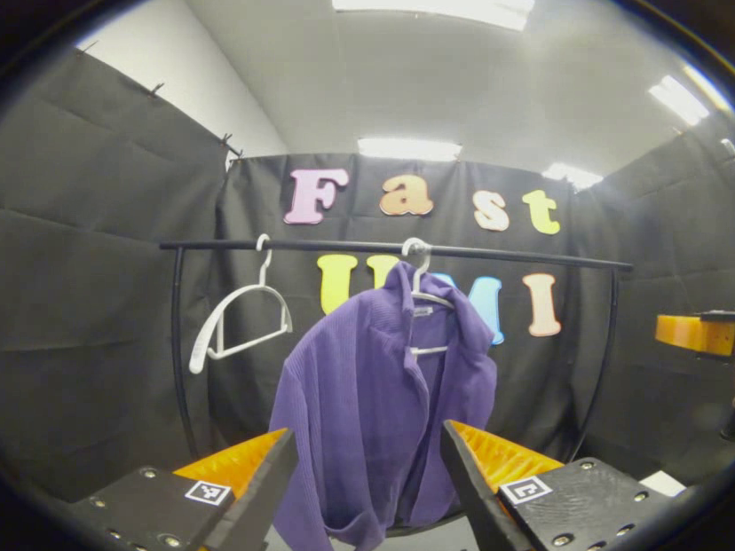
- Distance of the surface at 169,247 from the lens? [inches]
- Its depth is about 19.5 in.
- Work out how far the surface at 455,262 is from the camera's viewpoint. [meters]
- Approximately 1.185 m.
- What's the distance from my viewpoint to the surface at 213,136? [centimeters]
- The depth is 127.7 cm.
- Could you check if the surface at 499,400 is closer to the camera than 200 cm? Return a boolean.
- True
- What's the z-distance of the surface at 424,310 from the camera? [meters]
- Around 0.467 m.
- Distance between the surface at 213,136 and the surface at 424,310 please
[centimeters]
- Straight line: 161.0 cm.
